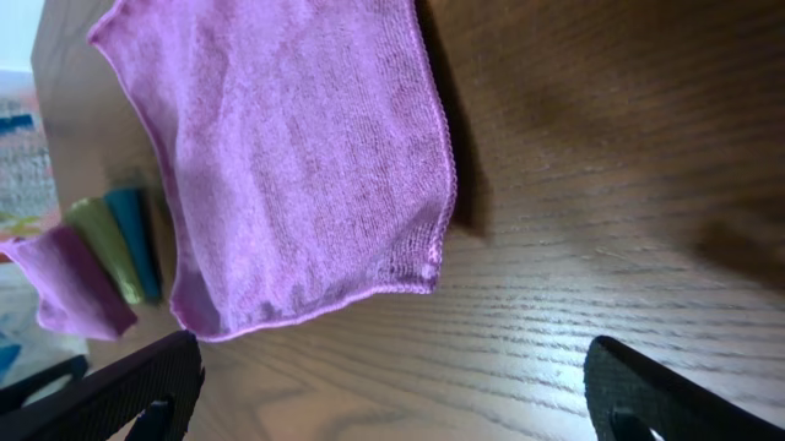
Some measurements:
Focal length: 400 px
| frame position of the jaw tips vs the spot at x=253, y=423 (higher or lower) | higher |
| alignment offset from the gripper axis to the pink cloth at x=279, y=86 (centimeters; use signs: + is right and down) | [-6, -5] |
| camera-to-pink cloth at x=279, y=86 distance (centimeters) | 23 |
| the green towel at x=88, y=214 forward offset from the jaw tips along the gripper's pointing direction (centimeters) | 29 |
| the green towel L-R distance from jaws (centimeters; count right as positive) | -30 |
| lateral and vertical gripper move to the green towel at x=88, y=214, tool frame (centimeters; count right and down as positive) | [-30, 9] |
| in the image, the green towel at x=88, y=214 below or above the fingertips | above |
